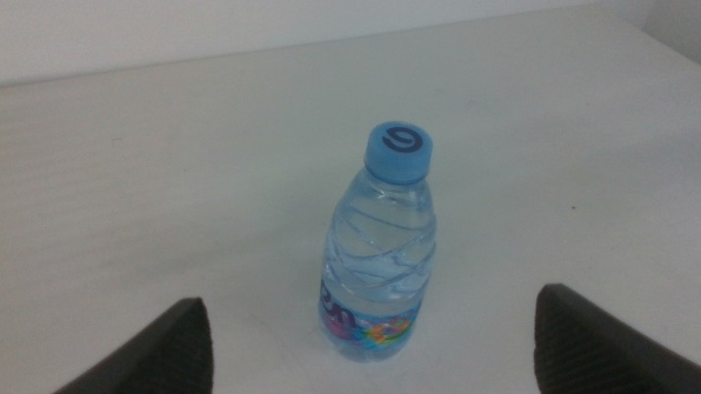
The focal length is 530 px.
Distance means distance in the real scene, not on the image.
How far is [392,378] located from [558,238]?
0.644ft

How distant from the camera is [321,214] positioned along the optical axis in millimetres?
443

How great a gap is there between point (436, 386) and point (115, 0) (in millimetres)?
464

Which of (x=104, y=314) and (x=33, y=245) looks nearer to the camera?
(x=104, y=314)

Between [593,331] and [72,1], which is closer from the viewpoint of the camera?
[593,331]

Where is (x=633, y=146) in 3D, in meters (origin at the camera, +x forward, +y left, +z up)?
(0.547, -0.292, 0.052)

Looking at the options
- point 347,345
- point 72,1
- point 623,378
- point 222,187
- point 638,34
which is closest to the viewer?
point 623,378

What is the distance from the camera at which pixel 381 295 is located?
284 millimetres

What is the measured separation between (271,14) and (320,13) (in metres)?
0.059

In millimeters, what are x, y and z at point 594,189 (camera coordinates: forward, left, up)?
(492, -226, 7)

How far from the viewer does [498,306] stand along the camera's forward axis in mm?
386

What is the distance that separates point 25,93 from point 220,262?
0.304 meters

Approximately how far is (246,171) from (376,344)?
22.0cm

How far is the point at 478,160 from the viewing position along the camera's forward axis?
0.514 m

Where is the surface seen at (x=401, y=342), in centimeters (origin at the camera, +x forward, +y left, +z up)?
(33.6, -3.2, -9.2)

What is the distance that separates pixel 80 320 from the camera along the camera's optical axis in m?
0.354

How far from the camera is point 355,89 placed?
59.2 cm

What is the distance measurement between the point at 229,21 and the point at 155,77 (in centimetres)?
10.0

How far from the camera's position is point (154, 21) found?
21.94 inches

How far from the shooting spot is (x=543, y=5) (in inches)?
30.46

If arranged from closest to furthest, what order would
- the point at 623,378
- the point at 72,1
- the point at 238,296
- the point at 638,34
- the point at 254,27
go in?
the point at 623,378 < the point at 238,296 < the point at 72,1 < the point at 254,27 < the point at 638,34

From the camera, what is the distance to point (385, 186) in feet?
0.815

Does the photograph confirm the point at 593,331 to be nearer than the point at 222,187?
Yes
